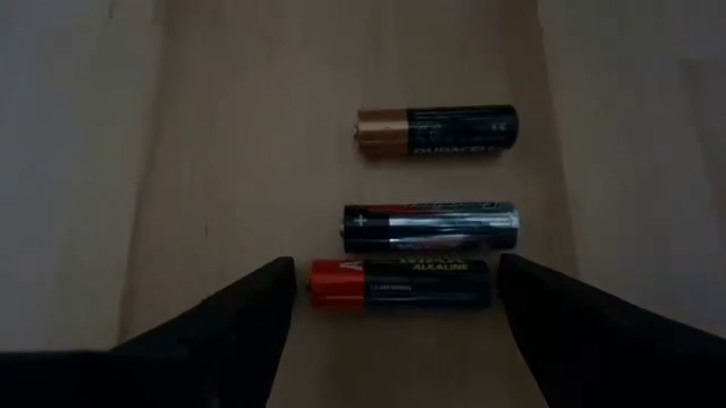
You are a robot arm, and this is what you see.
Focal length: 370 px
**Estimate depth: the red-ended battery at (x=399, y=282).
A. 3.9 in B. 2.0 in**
A.

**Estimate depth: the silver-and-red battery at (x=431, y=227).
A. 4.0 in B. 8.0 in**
A.

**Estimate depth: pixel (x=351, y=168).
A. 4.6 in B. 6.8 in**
A.

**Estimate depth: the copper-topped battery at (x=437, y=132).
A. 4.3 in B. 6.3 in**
A.

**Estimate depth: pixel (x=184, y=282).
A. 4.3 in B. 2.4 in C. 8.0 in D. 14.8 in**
A.

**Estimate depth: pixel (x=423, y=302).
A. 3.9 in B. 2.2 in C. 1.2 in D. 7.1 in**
A.

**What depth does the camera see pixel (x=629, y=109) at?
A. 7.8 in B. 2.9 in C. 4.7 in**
C.

